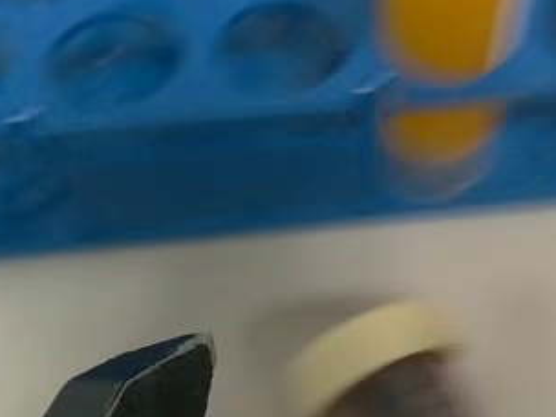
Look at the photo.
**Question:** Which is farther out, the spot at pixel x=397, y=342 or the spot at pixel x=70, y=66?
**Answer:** The spot at pixel x=70, y=66.

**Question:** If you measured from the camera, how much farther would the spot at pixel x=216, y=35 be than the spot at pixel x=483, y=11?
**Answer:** Around 0.022m.

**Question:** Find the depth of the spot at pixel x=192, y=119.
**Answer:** Around 0.154m.

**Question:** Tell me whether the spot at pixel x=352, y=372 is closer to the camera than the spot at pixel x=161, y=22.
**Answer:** Yes.

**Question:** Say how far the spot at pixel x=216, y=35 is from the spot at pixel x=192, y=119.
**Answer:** Around 0.022m.

